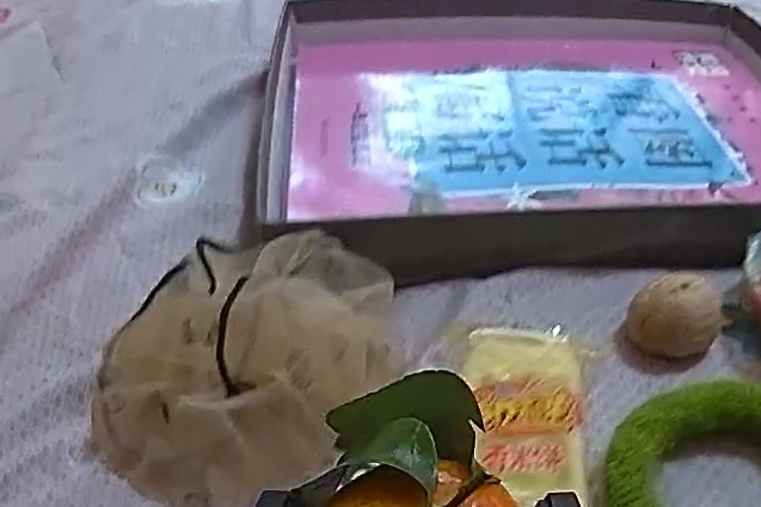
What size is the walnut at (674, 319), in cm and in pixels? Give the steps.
True size ≈ 3.3 cm
Edges: (665, 363), (686, 271)
Size in the image = √((686 − 665)² + (363 − 271)²) = 94 px
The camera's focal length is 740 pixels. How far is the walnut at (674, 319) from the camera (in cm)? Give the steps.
Distance from the camera = focal length × true size / size in the image = 740 × 3.3 / 94 = 26.0 cm
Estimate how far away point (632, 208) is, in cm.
27.5
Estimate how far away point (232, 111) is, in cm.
37.0
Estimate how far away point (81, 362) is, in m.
0.247
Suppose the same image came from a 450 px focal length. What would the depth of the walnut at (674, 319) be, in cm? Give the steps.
Distance from the camera = focal length × true size / size in the image = 450 × 3.3 / 94 = 15.8 cm
